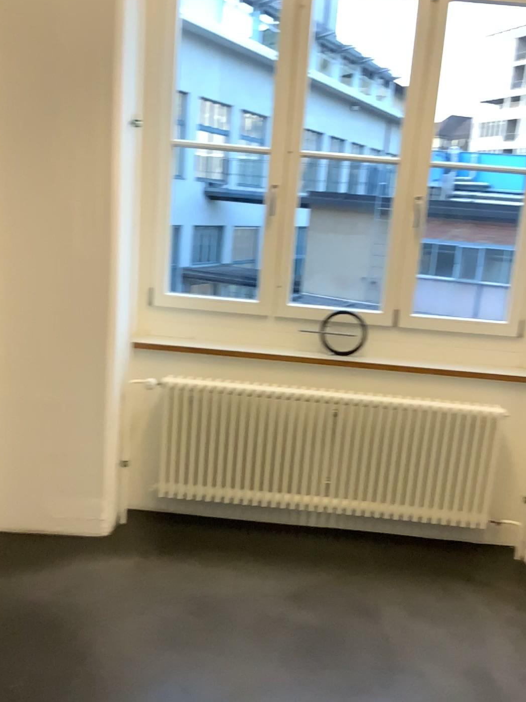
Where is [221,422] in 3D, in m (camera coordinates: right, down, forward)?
(-0.20, 0.35, 3.88)

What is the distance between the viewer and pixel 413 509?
152 inches

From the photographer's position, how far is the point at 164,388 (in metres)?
3.86

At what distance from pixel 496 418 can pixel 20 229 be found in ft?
7.61

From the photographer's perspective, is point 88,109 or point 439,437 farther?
point 439,437

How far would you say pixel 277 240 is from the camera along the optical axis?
3979 millimetres

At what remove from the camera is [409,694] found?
268cm

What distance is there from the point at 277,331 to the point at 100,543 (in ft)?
4.42

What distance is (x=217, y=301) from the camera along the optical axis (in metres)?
4.16

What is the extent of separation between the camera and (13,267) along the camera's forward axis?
11.5 feet

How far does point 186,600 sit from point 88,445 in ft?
2.90

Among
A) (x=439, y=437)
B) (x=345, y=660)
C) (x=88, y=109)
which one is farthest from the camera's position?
(x=439, y=437)

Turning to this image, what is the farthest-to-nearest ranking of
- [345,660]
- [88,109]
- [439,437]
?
[439,437] → [88,109] → [345,660]

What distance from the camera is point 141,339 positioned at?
400 cm

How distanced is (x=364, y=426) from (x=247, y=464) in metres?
0.60

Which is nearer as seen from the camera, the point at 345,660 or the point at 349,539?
the point at 345,660

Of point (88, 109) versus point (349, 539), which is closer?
point (88, 109)

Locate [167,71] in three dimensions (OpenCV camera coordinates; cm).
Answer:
(-45, -133, 390)

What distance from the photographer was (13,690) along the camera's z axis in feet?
8.32

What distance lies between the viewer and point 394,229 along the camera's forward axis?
3.91 m

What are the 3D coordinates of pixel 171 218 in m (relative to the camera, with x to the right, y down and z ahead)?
(-0.45, -0.65, 4.03)

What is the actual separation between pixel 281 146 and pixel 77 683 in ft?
8.34

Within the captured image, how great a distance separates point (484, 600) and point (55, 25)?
299cm
